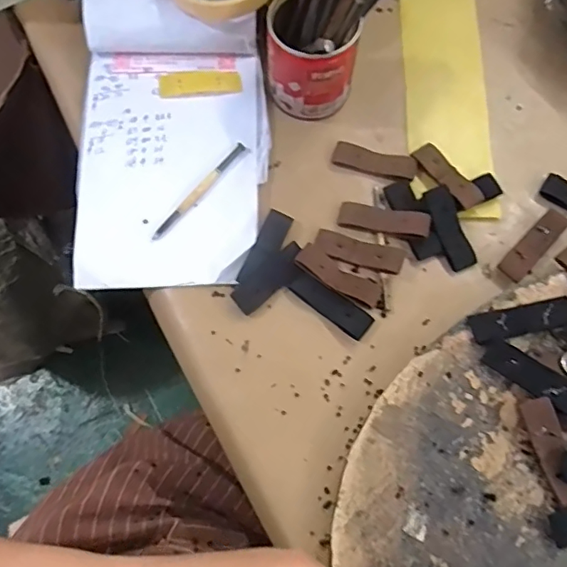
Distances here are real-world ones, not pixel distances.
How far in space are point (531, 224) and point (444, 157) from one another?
8.2cm

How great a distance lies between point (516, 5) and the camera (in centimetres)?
45.7

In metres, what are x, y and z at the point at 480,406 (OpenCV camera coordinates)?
(0.124, 0.077, 0.328)

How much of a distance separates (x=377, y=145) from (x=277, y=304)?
152 millimetres

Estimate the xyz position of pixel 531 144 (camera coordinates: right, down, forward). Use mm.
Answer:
(197, -111, 414)

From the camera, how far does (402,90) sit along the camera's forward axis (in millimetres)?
426

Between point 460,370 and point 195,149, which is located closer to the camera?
point 460,370

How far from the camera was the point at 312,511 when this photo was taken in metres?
0.32

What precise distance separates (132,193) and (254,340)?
0.470ft

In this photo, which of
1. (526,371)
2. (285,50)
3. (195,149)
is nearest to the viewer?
(526,371)

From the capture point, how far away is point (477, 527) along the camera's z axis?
0.31 metres

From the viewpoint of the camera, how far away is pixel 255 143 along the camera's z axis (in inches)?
15.66

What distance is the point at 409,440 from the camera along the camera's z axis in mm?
319

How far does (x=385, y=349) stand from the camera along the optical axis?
35.3 cm

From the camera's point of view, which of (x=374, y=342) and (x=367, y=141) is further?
(x=367, y=141)

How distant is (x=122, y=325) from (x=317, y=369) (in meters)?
0.77

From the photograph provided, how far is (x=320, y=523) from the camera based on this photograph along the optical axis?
318 mm

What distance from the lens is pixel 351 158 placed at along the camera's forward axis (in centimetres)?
39.7

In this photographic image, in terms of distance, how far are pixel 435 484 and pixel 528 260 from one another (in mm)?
172

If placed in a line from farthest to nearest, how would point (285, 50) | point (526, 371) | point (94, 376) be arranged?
point (94, 376) → point (285, 50) → point (526, 371)

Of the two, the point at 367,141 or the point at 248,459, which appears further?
the point at 367,141

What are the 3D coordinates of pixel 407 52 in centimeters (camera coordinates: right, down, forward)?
(10.4, -19.5, 43.8)

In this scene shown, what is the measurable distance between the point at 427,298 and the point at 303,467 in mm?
144
